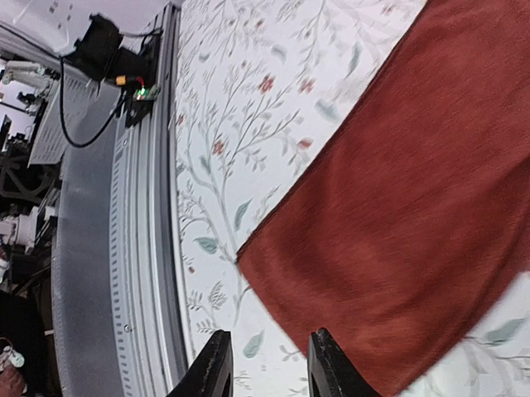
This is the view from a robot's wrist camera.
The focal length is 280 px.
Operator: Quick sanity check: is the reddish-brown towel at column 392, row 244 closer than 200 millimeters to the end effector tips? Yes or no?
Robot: yes
